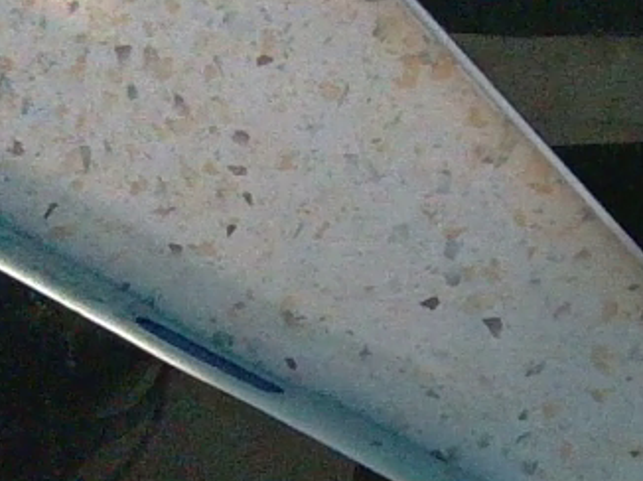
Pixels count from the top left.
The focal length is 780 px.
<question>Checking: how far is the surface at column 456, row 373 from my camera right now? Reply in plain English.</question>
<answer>From where the picture was taken, the surface at column 456, row 373 is about 8.6cm away.</answer>
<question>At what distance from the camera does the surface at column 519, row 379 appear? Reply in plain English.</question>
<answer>The distance between the lens and the surface at column 519, row 379 is 8.4cm.</answer>
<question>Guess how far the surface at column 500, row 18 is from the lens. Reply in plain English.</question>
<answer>The surface at column 500, row 18 sits 8.2cm from the camera.</answer>
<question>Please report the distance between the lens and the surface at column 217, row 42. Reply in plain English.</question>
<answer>Relative to the camera, the surface at column 217, row 42 sits at a depth of 9.4cm.</answer>
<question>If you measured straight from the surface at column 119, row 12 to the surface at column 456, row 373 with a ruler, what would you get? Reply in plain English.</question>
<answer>The real-world distance between the surface at column 119, row 12 and the surface at column 456, row 373 is approximately 5.8cm.</answer>
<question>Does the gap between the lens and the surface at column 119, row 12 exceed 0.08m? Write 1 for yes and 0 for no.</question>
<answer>1</answer>
